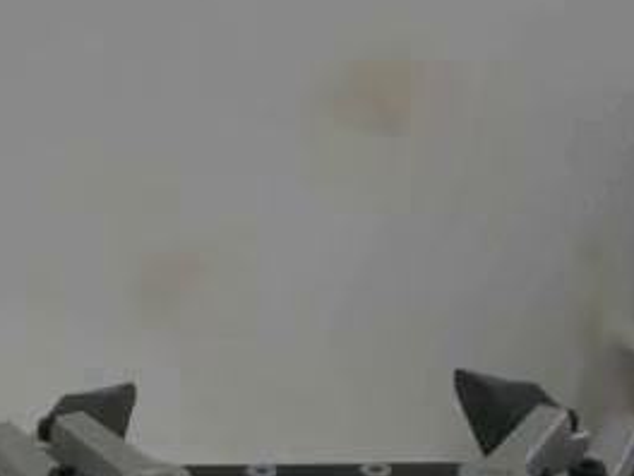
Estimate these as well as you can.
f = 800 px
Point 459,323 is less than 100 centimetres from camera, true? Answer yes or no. Yes.
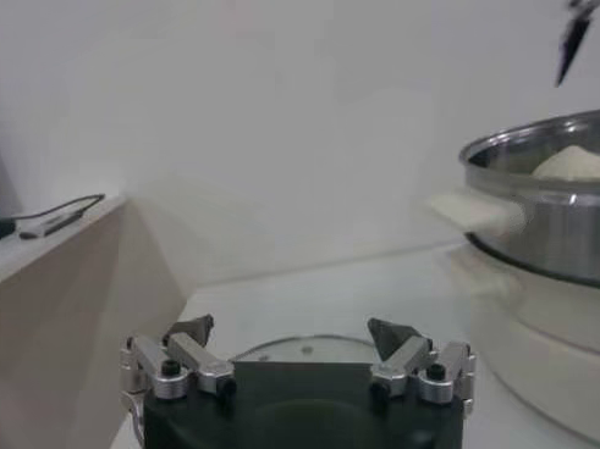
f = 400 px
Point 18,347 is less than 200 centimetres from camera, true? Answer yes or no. Yes.
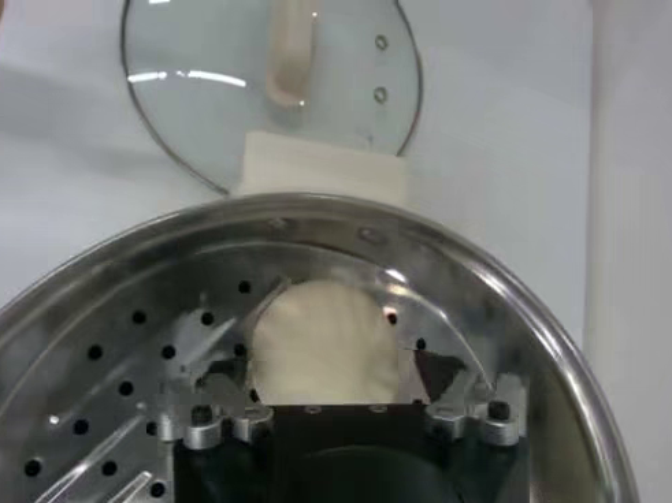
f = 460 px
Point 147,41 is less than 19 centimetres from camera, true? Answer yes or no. No.
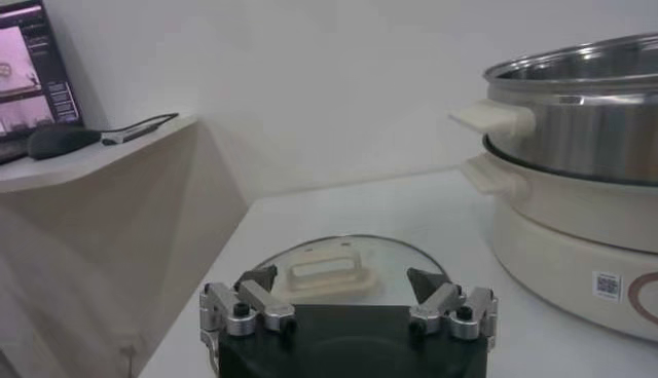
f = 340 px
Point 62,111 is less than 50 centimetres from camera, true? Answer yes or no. No.
